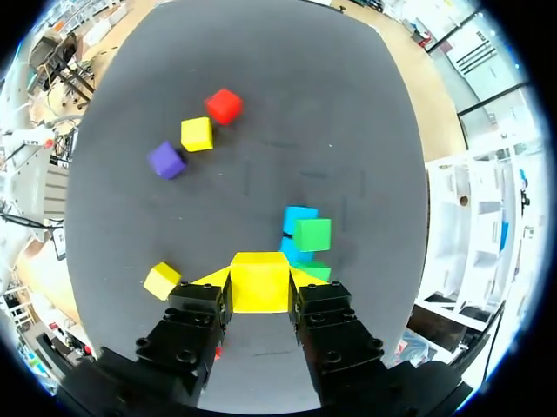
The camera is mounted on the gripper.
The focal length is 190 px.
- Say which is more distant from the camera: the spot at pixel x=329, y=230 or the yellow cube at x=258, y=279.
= spot at pixel x=329, y=230
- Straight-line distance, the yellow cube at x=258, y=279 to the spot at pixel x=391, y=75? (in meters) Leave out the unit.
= 0.467
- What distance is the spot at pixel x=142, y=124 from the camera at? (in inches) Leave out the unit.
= 8.0
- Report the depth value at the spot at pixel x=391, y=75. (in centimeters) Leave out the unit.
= 26.5
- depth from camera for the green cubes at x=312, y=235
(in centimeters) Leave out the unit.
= 16.3
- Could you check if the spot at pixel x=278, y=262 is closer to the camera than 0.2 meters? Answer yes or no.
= yes
